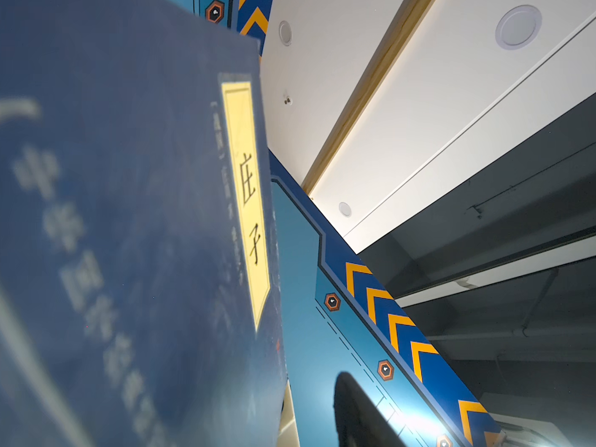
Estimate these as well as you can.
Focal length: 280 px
At what distance from the camera does pixel (494,119) appear? No need to be exact. Reply in plain English. -> 1.4 m from the camera.
How far is pixel (557,260) from pixel (403,370)? No need to be exact. Reply in plain English. -> Close to 1.2 m.
From this vantage point, how far off is pixel (403,370)? No need to be exact. Reply in plain English. -> Its depth is about 0.7 m.
